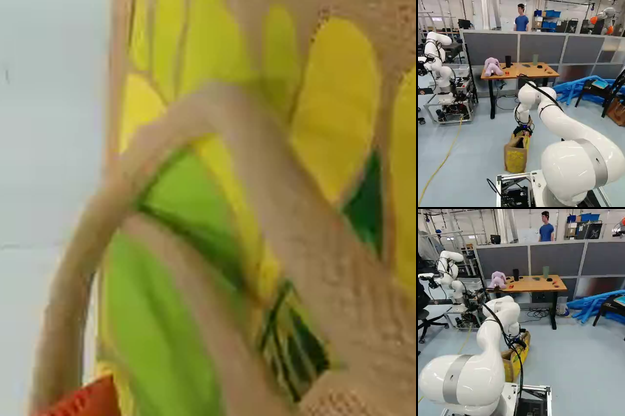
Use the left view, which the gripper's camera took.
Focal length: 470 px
From the camera, how far is point x=7, y=182? Measure in centimeters.
37.2 centimetres.
From the camera, how far is point x=0, y=161? Measure in centimeters.
36.7 centimetres.
From the camera, how far is point x=131, y=49? Measure in centimeters.
29.8 centimetres.
